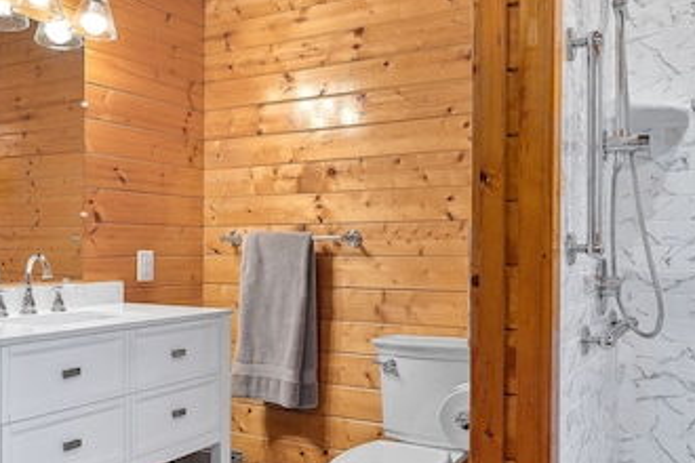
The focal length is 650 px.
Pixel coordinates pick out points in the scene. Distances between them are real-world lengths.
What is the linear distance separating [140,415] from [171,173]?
1.23 m

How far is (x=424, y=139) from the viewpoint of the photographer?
251 cm

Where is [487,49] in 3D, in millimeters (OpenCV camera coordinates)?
(276, -355, 1280)

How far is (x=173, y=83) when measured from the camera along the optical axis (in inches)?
116

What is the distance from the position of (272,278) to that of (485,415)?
154 cm

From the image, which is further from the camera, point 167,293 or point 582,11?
point 167,293

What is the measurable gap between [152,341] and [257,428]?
0.95 m

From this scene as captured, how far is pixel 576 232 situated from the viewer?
1553 mm

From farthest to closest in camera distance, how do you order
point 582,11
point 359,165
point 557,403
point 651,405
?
point 359,165 → point 651,405 → point 582,11 → point 557,403

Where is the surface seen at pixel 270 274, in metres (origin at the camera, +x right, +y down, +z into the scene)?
(-0.32, 0.18, 2.69)

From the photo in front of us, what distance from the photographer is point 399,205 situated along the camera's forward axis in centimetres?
255

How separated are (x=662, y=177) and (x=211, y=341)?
5.51 feet

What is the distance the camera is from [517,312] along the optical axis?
1.26 meters

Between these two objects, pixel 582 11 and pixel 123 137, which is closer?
pixel 582 11

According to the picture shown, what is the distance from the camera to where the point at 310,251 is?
8.67ft

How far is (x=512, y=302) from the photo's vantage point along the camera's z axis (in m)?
1.26

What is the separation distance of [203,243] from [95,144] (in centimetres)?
68

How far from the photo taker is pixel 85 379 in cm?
185

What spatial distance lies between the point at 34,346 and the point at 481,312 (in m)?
1.18

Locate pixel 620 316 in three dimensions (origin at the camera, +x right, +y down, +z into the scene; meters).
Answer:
(0.92, 0.29, 2.14)

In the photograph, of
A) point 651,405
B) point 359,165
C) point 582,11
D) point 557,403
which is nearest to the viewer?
point 557,403

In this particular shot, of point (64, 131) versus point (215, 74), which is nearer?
point (64, 131)

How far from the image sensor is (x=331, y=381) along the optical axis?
8.77 feet
